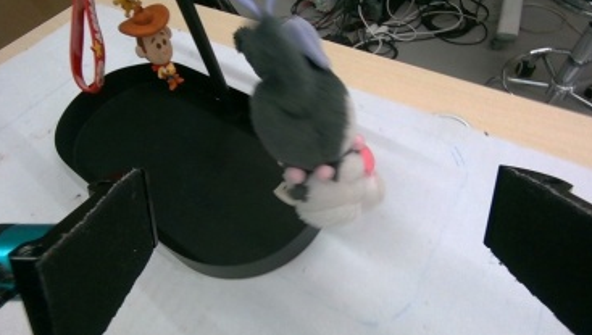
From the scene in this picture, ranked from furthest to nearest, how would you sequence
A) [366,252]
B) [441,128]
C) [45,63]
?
[45,63] → [441,128] → [366,252]

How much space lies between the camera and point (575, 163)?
295 millimetres

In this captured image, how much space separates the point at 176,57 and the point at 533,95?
1127 mm

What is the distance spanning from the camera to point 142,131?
0.362 m

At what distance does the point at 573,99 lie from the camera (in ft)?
3.434

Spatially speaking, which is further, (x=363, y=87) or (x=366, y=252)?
(x=363, y=87)

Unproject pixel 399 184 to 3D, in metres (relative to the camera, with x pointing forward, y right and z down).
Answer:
(0.299, 0.086, 0.014)

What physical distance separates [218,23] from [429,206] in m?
0.394

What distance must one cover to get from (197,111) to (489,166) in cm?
28.3

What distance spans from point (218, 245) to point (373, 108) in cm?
19.8

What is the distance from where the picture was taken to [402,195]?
0.958 ft

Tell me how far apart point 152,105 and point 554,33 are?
158.7 centimetres

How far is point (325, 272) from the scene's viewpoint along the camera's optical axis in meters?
0.260

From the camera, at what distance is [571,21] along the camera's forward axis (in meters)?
1.412

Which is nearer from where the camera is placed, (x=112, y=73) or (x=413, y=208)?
(x=413, y=208)

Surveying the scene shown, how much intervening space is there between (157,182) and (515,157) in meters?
0.316

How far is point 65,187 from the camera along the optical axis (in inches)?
12.99

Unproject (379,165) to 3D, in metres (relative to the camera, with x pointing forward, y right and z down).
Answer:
(0.312, 0.073, -0.002)

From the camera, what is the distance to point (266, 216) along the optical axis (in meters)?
0.290

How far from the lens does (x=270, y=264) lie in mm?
251

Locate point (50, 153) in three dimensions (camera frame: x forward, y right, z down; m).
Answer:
(0.358, -0.260, -0.014)

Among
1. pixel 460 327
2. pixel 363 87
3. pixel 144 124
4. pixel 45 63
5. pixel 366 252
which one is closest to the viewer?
pixel 460 327

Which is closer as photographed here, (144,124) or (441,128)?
(441,128)
